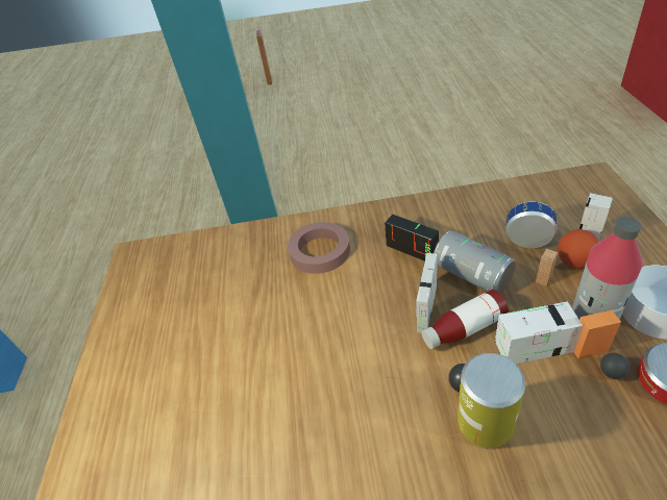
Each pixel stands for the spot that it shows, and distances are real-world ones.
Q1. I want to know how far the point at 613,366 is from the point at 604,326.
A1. 54 mm.

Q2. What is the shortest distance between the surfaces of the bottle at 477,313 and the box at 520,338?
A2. 19 mm.

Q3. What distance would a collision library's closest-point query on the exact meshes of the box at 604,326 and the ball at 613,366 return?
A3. 14 mm.

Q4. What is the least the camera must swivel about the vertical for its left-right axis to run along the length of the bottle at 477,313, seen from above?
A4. 26°.

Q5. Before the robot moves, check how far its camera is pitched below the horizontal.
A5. 43°.

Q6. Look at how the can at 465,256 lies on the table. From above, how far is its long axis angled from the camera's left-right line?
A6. 44°.

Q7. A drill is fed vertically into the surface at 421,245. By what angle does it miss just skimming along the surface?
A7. 0°.

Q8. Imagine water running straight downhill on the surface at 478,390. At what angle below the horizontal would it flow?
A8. 1°.

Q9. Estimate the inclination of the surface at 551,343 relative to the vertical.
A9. 0°.

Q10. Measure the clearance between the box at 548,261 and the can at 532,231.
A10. 54 mm.

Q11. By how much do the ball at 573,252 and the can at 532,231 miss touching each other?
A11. 11 mm.

